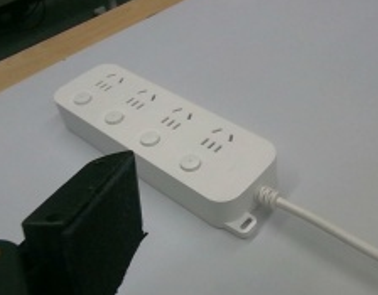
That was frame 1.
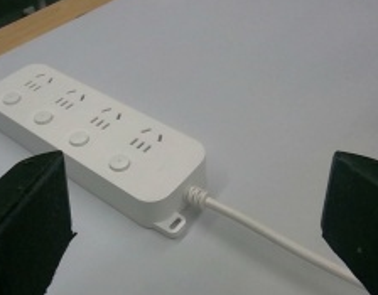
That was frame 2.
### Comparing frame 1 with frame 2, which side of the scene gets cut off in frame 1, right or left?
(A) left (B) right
(B)

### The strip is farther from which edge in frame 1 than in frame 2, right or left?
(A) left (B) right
(A)

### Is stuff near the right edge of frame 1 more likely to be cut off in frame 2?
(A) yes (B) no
(B)

